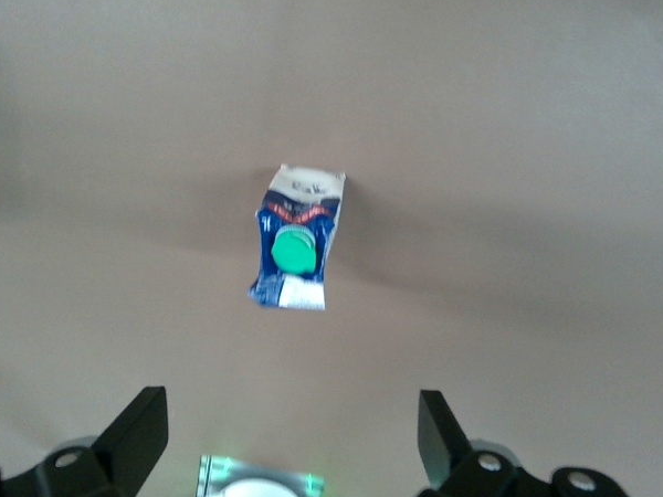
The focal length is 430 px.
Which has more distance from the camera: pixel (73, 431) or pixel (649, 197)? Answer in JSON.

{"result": "pixel (73, 431)"}

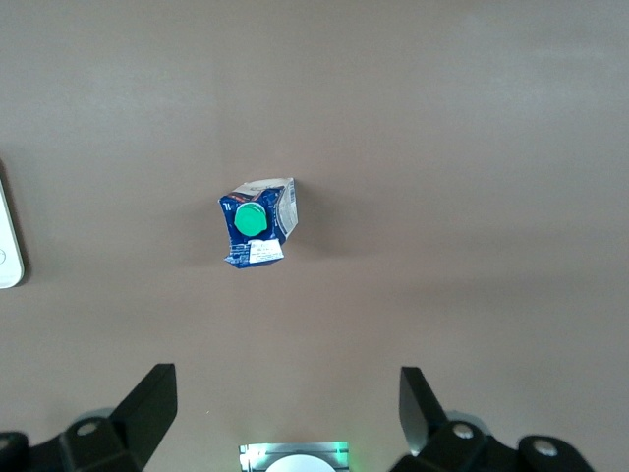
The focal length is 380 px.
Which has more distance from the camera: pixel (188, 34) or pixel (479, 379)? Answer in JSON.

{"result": "pixel (479, 379)"}

